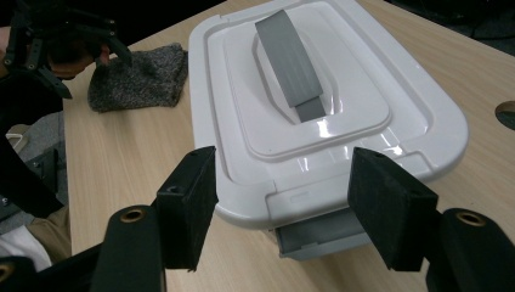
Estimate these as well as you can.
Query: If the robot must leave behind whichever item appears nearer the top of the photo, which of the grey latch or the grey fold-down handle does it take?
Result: The grey latch
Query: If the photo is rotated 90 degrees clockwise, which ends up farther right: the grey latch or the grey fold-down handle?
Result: The grey fold-down handle
